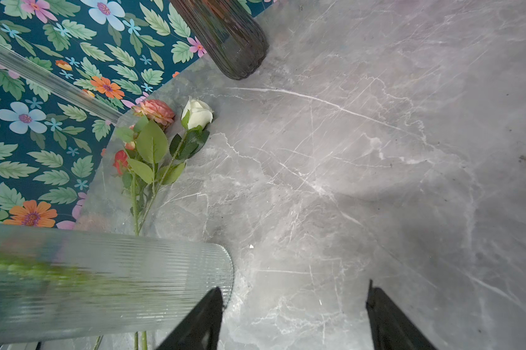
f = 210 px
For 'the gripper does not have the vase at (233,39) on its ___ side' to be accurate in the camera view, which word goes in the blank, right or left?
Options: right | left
right

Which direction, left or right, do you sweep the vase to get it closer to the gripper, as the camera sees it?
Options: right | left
right

